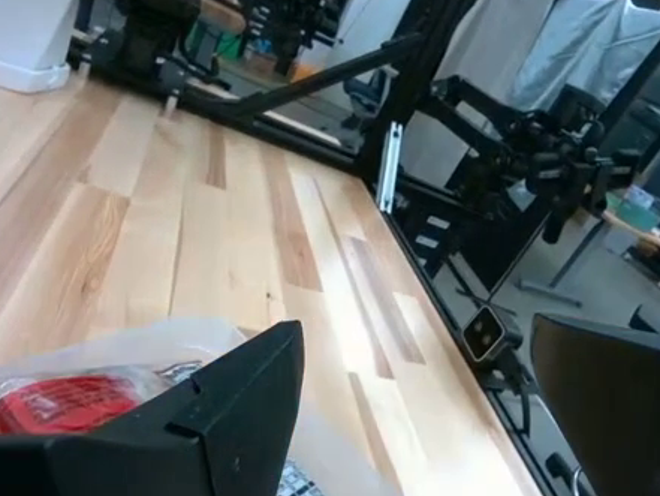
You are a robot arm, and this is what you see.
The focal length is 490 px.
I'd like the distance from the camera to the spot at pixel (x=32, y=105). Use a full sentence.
Relative to the camera, the spot at pixel (x=32, y=105) sits at a depth of 20.8 inches.
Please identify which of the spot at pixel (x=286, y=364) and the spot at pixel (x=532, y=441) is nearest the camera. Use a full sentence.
Of the spot at pixel (x=286, y=364) and the spot at pixel (x=532, y=441), the one in front from the camera's view is the spot at pixel (x=286, y=364).
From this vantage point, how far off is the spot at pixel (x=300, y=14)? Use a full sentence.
In camera coordinates, the spot at pixel (x=300, y=14) has a depth of 81.2 inches.
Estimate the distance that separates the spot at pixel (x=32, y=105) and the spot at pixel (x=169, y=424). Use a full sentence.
The direct distance between the spot at pixel (x=32, y=105) and the spot at pixel (x=169, y=424) works out to 22.5 inches.
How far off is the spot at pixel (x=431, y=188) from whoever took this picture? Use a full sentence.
From the viewpoint of this photo, the spot at pixel (x=431, y=188) is 34.2 inches away.
